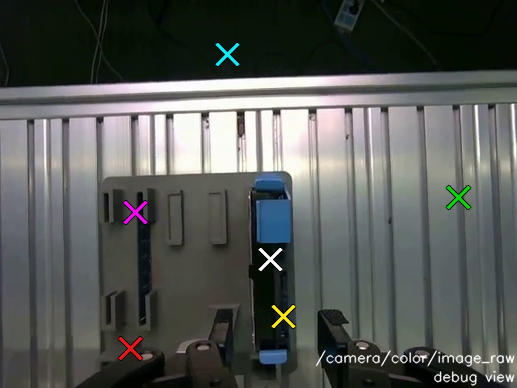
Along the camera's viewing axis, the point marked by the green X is 352 mm out.
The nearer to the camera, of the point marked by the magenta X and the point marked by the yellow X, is the point marked by the yellow X.
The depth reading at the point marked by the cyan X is 1201 mm.
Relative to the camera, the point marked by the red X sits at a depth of 329 mm.
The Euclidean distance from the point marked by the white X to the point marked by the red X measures 225 mm.
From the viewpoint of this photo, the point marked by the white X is 197 mm away.
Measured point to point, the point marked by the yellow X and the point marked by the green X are 270 mm apart.
